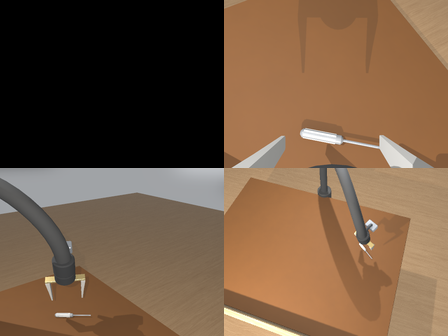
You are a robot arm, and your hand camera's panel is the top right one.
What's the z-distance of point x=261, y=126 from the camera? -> Approximately 21.8 cm
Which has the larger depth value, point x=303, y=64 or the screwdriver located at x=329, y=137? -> Point x=303, y=64
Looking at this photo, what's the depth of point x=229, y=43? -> Approximately 25.8 cm
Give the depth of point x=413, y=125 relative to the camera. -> Approximately 22.2 cm
